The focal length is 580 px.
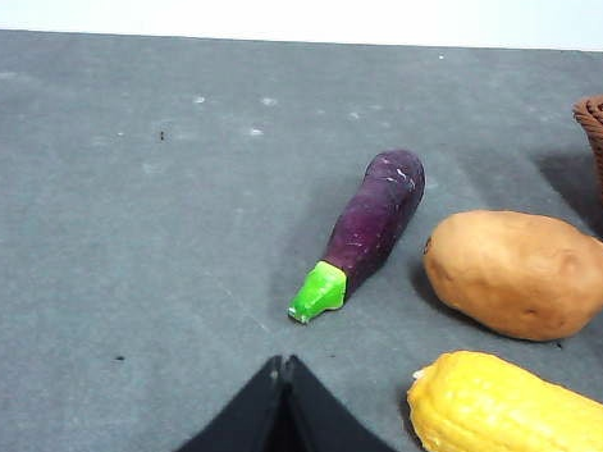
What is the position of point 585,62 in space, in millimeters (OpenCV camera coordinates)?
(349, -201, 743)

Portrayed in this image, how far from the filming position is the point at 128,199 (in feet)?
1.281

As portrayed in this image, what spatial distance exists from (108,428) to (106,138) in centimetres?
28.6

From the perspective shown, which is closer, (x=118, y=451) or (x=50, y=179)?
(x=118, y=451)

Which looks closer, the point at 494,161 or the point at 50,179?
the point at 50,179

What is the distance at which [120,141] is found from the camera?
0.462 metres

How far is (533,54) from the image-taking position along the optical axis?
29.69 inches

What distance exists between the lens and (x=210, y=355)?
27.6 centimetres

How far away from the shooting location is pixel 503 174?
18.42 inches

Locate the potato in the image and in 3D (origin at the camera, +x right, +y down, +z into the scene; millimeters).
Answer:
(524, 274), at (103, 23, 273)

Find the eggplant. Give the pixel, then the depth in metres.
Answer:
(368,227), 0.322 metres

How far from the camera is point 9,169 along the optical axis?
41.0 centimetres

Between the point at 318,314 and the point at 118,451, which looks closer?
the point at 118,451

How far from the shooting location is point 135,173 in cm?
42.1

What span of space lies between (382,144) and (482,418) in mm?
321

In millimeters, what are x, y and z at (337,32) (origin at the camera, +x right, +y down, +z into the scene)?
(44, -238, 734)

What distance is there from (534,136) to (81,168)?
388mm

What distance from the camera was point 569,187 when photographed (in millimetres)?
457

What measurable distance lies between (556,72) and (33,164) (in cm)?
57.9
